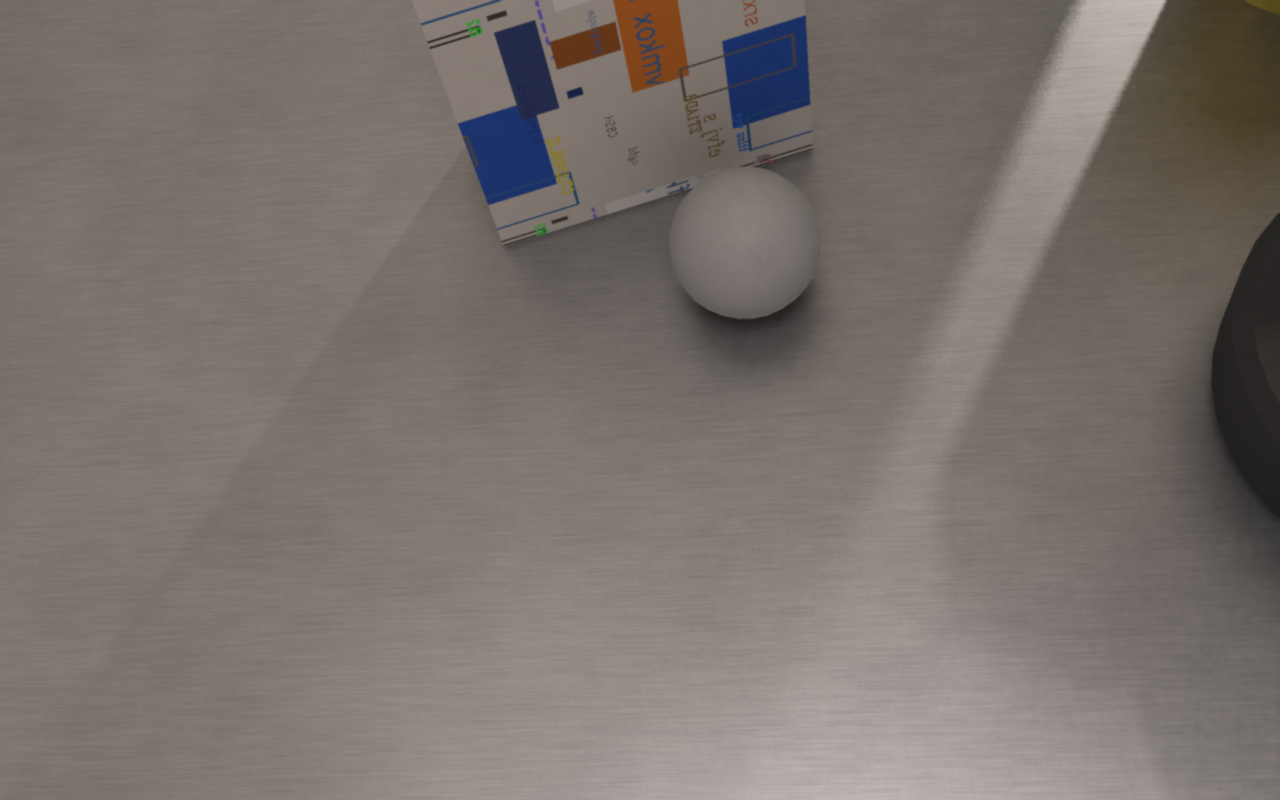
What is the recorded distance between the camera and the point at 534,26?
388 mm

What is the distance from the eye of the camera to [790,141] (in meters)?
0.46

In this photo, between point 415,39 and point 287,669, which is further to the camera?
point 415,39

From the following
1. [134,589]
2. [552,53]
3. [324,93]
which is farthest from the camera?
[324,93]

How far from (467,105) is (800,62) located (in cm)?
8.9

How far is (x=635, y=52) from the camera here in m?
0.41

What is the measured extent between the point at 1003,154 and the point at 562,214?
0.408 feet

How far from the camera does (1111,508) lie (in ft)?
1.33

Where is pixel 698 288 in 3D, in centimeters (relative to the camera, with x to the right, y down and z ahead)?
(1.5, -2.9, 42.1)

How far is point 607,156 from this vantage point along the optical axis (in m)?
0.44

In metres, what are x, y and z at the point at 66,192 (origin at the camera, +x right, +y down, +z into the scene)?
(-0.172, -0.062, 0.492)

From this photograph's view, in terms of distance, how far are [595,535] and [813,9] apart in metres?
0.18

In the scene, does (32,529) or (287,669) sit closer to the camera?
(287,669)

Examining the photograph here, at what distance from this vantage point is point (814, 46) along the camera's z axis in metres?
0.48

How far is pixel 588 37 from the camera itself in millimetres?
397

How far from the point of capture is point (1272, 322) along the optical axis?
1.262 ft

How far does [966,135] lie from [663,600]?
0.16m

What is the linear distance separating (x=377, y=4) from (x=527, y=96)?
0.405 ft

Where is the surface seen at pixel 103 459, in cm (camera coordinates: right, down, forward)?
(-14.7, 1.6, 44.8)

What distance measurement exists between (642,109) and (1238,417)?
0.549ft

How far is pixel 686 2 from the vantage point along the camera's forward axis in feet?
1.30

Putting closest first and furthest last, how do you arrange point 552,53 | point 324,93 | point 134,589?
point 552,53
point 134,589
point 324,93
